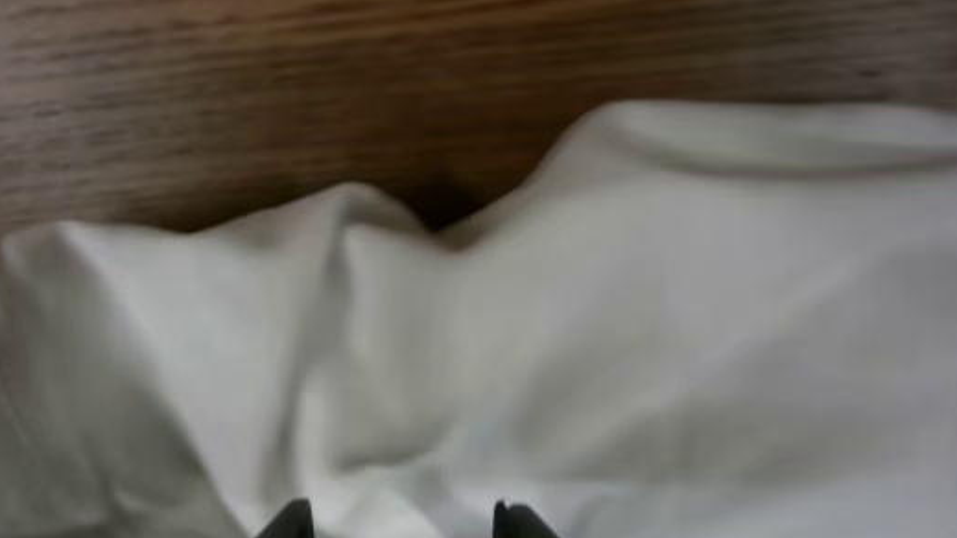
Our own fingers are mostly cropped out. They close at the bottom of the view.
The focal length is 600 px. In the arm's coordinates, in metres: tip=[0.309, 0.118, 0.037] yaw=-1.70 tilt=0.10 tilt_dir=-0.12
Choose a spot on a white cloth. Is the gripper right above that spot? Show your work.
White cloth: pixel (672, 356)
Where the gripper would land: (419, 422)
Gap right in the picture ≈ 0.053 m
Gap up in the picture ≈ 0.015 m
Picture right, in the arm's axes = (cos(yaw), sin(yaw)) = (cos(-1.70), sin(-1.70)) = (-0.129, -0.992)
Picture up, in the arm's axes = (-sin(yaw), cos(yaw)) = (0.992, -0.129)
Move = gap right × picture right + gap up × picture up = 0.053 × (-0.129, -0.992) + 0.015 × (0.992, -0.129) = (0.008, -0.055) m
Target = tip + move = (0.309, 0.118) + (0.008, -0.055) = (0.317, 0.063) m
Distance to move = √(0.008² + (-0.055)²) = 0.056 m
Lined up (within 0.02 m)? 0.056 ≥ 0.02, so no
